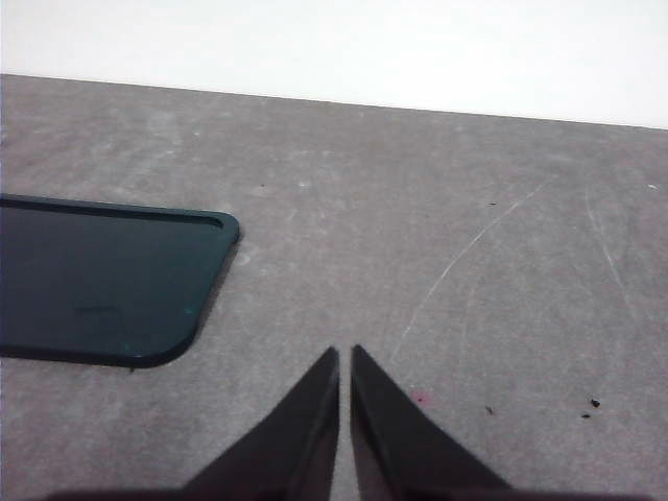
what depth is the spot at 481,334 at
In centimetres, please. No need to be exact. Return JSON.
Answer:
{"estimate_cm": 30}
Report the depth value at the spot at 564,34. In centimetres, please. No need to be exact. Return JSON.
Answer:
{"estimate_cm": 62}
Please determine how far apart the spot at 317,130 and the spot at 182,420 are. In centimetres, please. No need to be exact. Return JSON.
Answer:
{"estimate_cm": 42}
What's the camera's distance to the spot at 317,130? In centimetres, please. No need to be exact. Return JSON.
Answer:
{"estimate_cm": 59}
From the camera's point of view, is the spot at 25,309 or the spot at 221,160 farther away? Return JSON.
Answer:
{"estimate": "spot at 221,160"}
Can you measure the spot at 564,34 to the spot at 221,160? In centimetres, please. No need to be exact. Return JSON.
Answer:
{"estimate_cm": 47}
Depth reading at the spot at 609,109? In centimetres, please. No need to be exact. Return JSON.
Answer:
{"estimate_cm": 67}
